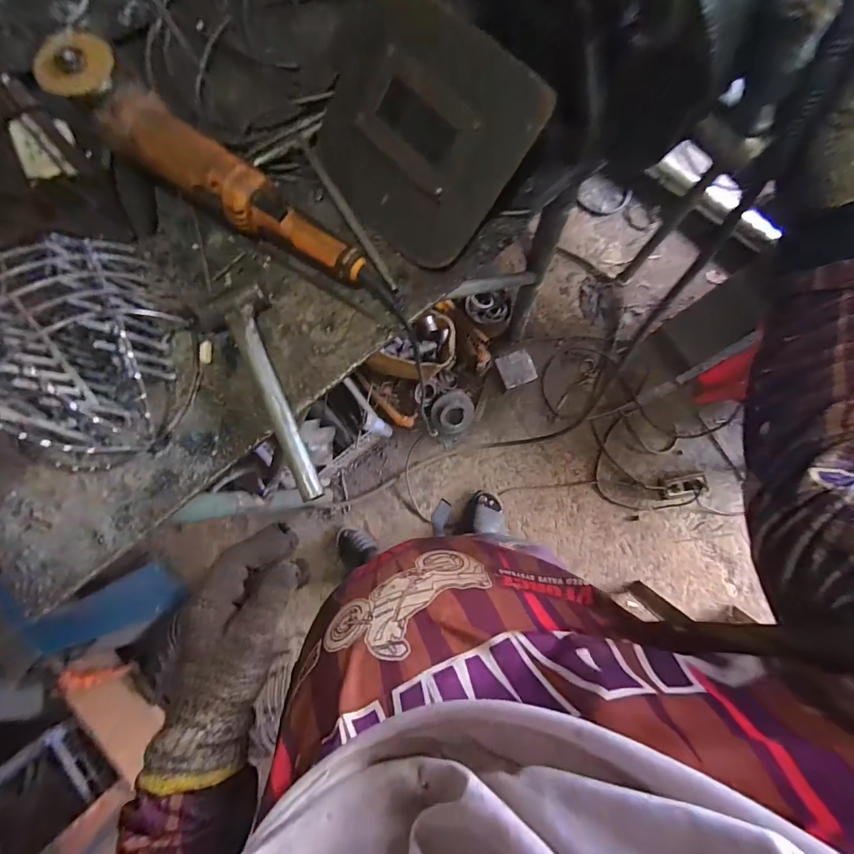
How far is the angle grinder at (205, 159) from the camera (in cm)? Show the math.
Edge pixels: (50, 35), (349, 284)
Actual size: about 40.3 cm
Size in the image = sqrt((349 - 50)^2 + (284 - 35)^2) = 389 px
Focal length: about 400 px
Distance = focal length * actual size / size in the image = 400 * 40.3 / 389 = 41.4 cm
